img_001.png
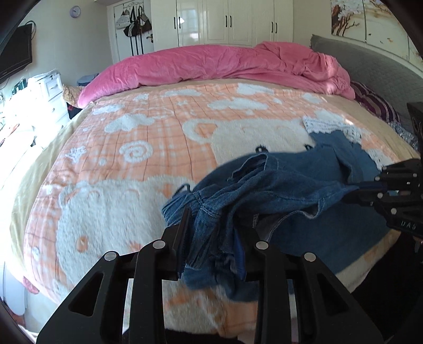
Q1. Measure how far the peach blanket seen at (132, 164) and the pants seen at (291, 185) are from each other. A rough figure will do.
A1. The actual distance between the peach blanket seen at (132, 164) and the pants seen at (291, 185) is close to 248 mm.

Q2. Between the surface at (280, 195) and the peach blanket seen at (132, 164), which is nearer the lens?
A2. Between the peach blanket seen at (132, 164) and the surface at (280, 195), the one that comes first in depth is the surface at (280, 195).

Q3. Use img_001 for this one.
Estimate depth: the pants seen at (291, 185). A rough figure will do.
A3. The camera is separated from the pants seen at (291, 185) by 122 mm.

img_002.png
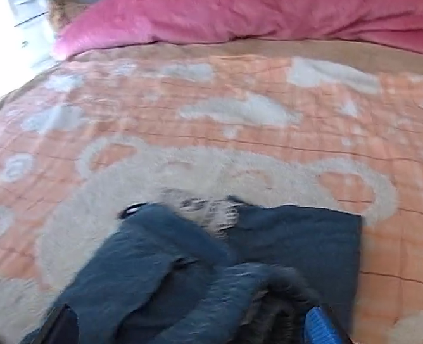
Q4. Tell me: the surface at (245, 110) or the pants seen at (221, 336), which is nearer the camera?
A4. Between the surface at (245, 110) and the pants seen at (221, 336), the one more in the foreground is the pants seen at (221, 336).

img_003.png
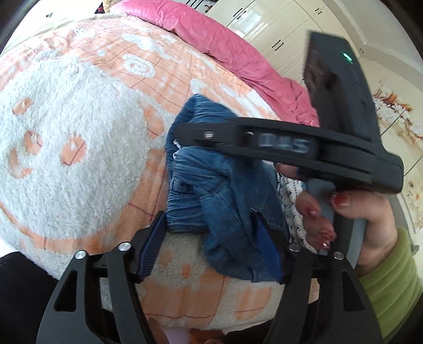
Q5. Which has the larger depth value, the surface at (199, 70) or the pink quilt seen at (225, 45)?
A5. Checking the surface at (199, 70) against the pink quilt seen at (225, 45), the farther from the camera turns out to be the pink quilt seen at (225, 45).

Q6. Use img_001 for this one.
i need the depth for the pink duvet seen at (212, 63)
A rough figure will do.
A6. The range from the camera to the pink duvet seen at (212, 63) is 694 mm.

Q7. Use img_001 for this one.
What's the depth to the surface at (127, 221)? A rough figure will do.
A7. Seen from the camera, the surface at (127, 221) lies at a depth of 178 mm.

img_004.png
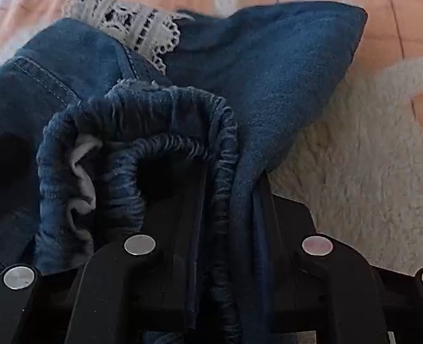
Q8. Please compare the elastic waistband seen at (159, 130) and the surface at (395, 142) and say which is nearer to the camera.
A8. Between the elastic waistband seen at (159, 130) and the surface at (395, 142), the one closer to the camera is the elastic waistband seen at (159, 130).

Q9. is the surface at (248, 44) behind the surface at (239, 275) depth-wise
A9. yes

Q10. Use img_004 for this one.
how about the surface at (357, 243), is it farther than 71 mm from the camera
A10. yes

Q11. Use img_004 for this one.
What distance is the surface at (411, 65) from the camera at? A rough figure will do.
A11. The camera is separated from the surface at (411, 65) by 181 mm.

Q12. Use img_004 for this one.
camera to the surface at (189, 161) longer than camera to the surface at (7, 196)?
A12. no

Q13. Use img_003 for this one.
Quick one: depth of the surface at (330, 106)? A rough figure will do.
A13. Relative to the camera, the surface at (330, 106) sits at a depth of 83 mm.

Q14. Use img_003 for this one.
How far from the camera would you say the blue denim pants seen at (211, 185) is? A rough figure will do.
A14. From where the picture was taken, the blue denim pants seen at (211, 185) is about 108 mm away.

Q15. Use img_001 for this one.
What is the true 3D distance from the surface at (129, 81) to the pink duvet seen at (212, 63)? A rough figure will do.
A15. Between the surface at (129, 81) and the pink duvet seen at (212, 63), the distance is 425 mm.

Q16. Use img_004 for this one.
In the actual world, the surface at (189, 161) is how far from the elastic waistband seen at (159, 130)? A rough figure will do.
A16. The vector from the surface at (189, 161) to the elastic waistband seen at (159, 130) has a length of 14 mm.

